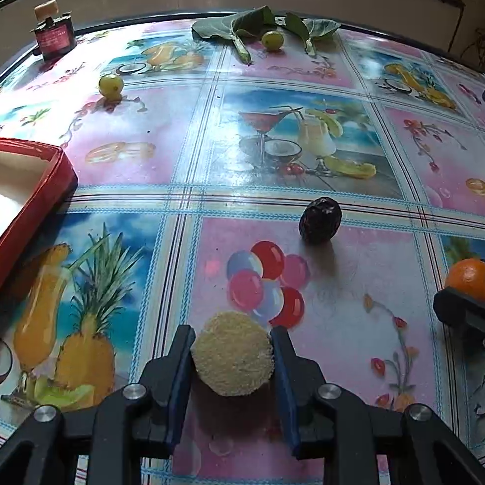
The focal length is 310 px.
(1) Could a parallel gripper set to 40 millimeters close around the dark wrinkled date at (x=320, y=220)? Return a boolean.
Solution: true
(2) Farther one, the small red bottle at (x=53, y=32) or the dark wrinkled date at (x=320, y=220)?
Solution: the small red bottle
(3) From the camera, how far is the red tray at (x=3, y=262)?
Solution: ~12.5 centimeters
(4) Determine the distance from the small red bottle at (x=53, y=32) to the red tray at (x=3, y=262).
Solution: ~36.6 centimeters
